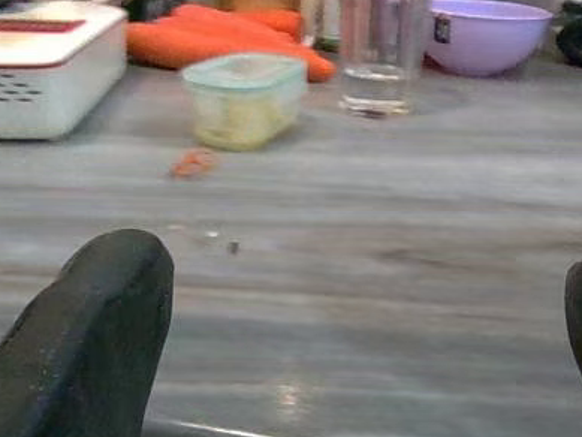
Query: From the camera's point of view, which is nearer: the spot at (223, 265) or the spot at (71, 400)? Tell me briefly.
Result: The spot at (71, 400) is nearer.
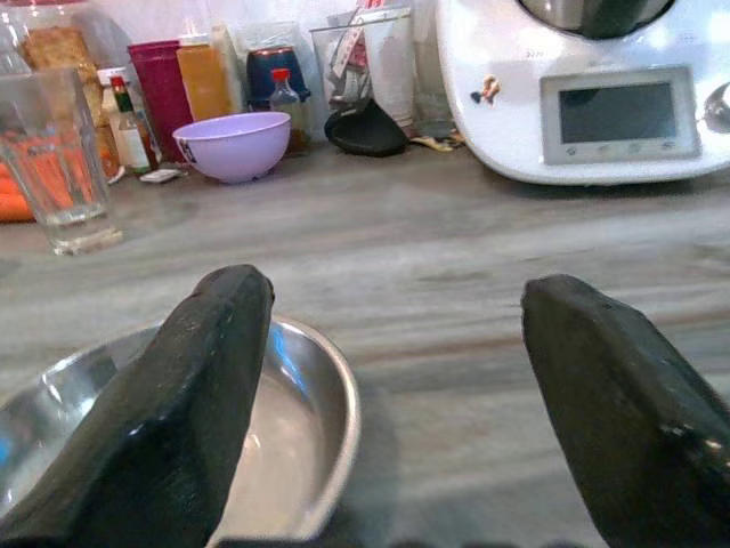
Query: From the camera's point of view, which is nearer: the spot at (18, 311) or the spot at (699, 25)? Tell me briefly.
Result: The spot at (18, 311) is nearer.
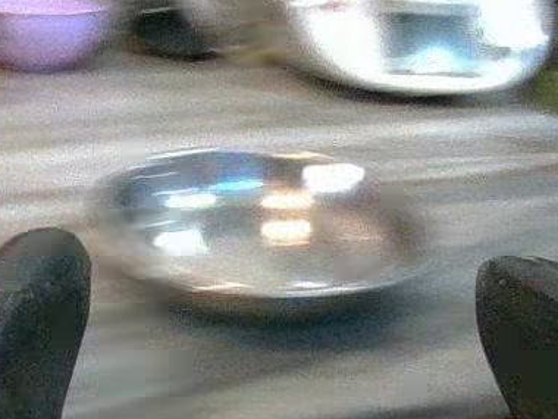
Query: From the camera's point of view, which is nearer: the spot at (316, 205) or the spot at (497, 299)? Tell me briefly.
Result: The spot at (497, 299) is nearer.
